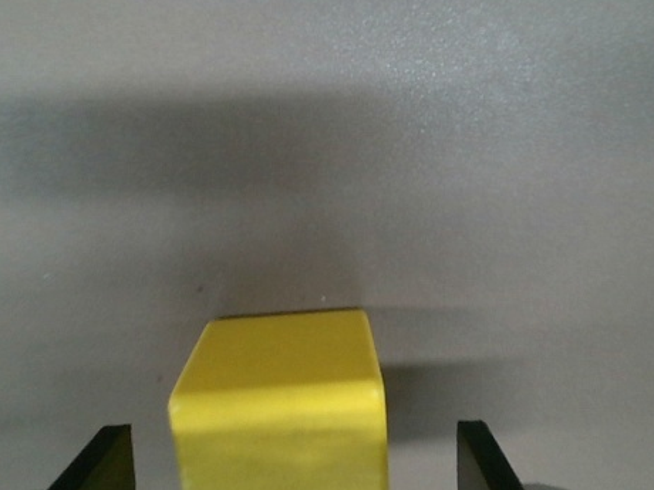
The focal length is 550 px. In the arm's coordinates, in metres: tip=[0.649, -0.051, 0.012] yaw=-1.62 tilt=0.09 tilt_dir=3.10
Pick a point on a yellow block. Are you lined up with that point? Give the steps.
Yellow block: at (283, 453)
Going straight down, the gripper lands at: (295, 432)
Offset right in the picture ~ -0.001 m
Offset up in the picture ~ 0.015 m (measured in the arm's xy plane; from this camera angle, the point appears below the landing spot)
Picture right, in the arm's axes = (cos(yaw), sin(yaw)) = (cos(-1.62), sin(-1.62)) = (-0.049, -0.999)
Picture up, in the arm's axes = (-sin(yaw), cos(yaw)) = (0.999, -0.049)
Move = offset right * picture right + offset up * picture up = -0.001 * (-0.049, -0.999) + 0.015 * (0.999, -0.049) = (0.015, 0.000) m
Target = tip + move = (0.649, -0.051) + (0.015, 0.000) = (0.664, -0.051) m
Distance to move = sqrt(0.015**2 + 0.000**2) = 0.015 m
Lined up (within 0.02 m)? 0.015 < 0.02, so yes
